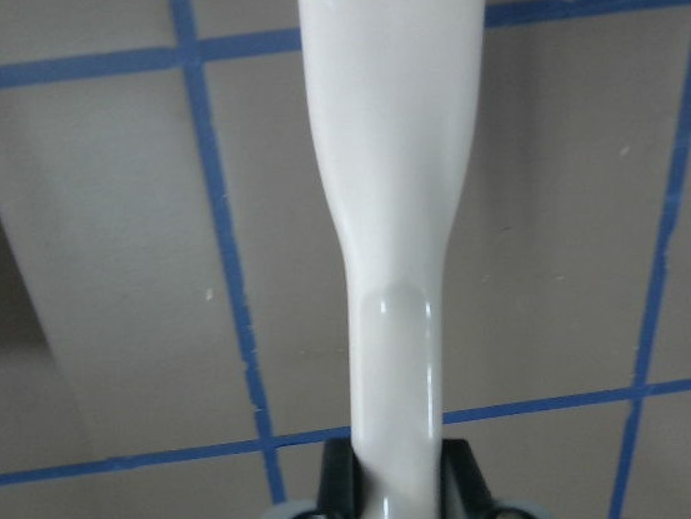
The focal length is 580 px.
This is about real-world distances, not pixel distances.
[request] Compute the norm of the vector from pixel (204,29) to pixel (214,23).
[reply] 0.5 cm
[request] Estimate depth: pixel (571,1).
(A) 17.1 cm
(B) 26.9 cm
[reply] B
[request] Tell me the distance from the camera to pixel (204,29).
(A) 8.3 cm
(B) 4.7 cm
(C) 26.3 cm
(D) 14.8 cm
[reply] C
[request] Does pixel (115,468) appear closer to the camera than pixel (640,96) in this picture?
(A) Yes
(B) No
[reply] B
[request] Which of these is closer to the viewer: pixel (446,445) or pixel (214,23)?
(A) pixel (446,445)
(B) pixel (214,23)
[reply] A
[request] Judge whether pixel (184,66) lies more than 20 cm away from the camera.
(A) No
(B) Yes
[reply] B
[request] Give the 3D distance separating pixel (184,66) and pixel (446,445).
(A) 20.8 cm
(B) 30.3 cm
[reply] A
